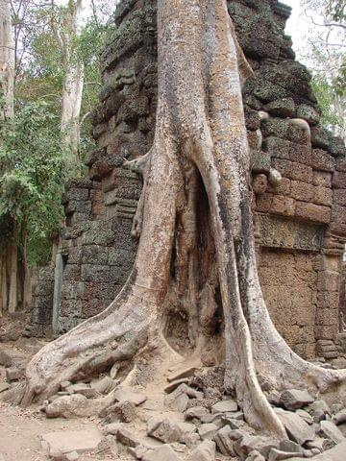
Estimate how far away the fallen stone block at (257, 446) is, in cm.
277.1
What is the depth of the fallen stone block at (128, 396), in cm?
360.0
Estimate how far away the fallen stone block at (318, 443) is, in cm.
284.0
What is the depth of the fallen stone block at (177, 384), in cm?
381.4
